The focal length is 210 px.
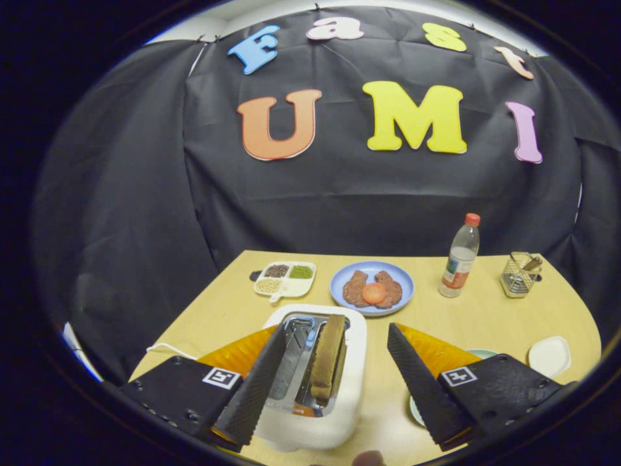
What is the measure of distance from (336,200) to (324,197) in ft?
0.148

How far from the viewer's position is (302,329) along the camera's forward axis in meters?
0.245

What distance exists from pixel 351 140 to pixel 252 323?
2.291ft

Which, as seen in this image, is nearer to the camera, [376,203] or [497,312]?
[497,312]

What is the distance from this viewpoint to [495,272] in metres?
0.447

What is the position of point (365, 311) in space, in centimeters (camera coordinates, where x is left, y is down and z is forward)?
(-11.3, 19.1, 40.1)

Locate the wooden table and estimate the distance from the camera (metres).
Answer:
[488, 318], 0.304 metres

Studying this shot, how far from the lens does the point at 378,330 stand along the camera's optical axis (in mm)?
374

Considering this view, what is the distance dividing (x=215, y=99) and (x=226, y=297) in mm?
867

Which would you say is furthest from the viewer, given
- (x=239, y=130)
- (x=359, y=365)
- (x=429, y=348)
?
(x=239, y=130)

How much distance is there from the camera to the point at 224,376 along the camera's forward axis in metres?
0.065

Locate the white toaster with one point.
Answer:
(315, 378)

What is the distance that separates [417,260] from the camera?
59.9cm

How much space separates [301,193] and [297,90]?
464 millimetres

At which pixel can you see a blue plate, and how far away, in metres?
[372, 288], 0.467 metres

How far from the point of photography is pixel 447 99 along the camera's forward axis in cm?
46.1

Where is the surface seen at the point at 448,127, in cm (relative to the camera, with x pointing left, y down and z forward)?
(-46.4, -43.4, 51.6)

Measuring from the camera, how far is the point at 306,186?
2.400 feet

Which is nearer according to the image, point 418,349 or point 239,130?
point 418,349

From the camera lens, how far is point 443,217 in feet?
2.131
